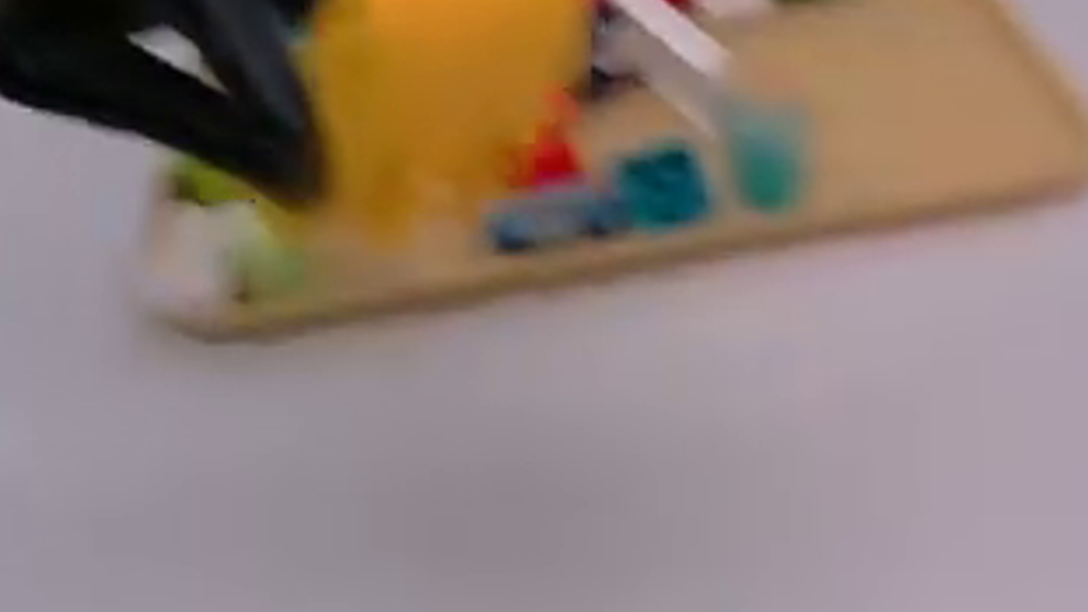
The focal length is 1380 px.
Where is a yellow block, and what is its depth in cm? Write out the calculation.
Position in the image: (449, 26)
Edges: (316, 98), (588, 48)
Apparent size = sqrt((588 - 316)**2 + (98 - 48)**2) = 277 px
Real size ~ 3.5 cm
Depth = focal length * real size / apparent size = 1380 * 3.5 / 277 = 17.4 cm
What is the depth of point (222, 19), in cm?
17.9
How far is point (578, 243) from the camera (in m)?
0.524
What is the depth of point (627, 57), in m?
0.614
